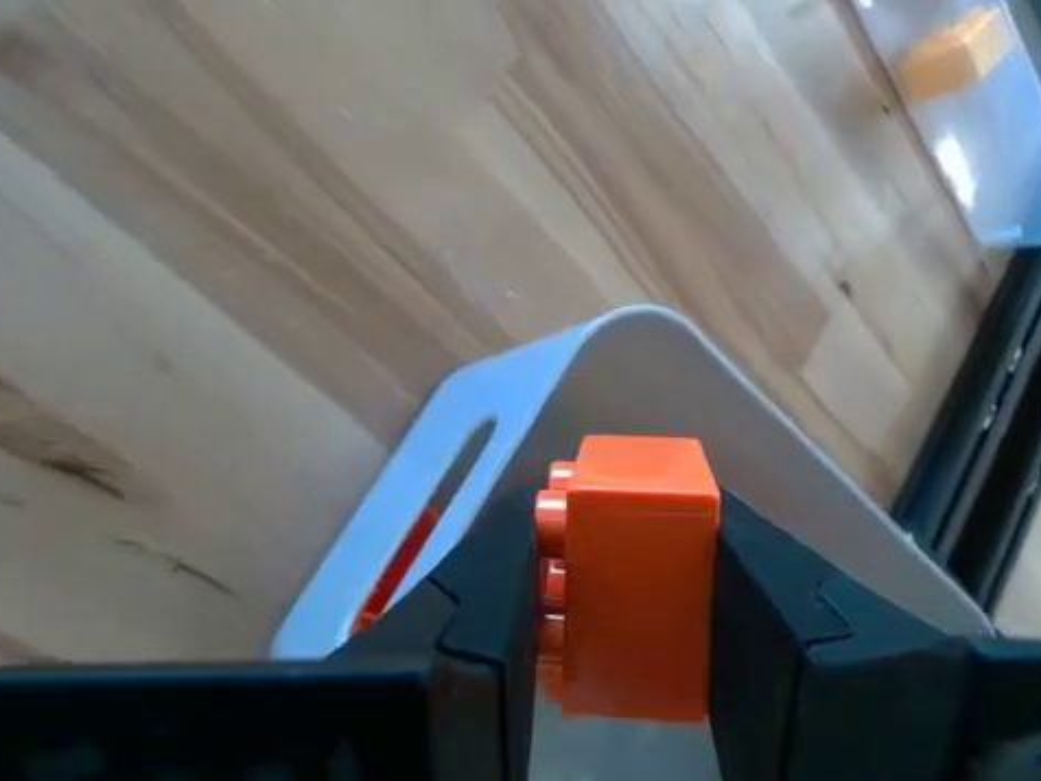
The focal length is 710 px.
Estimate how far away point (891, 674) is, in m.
0.047
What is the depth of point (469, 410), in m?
0.178
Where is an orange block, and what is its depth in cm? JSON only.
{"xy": [637, 513], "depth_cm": 8.8}
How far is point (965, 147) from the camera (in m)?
0.329
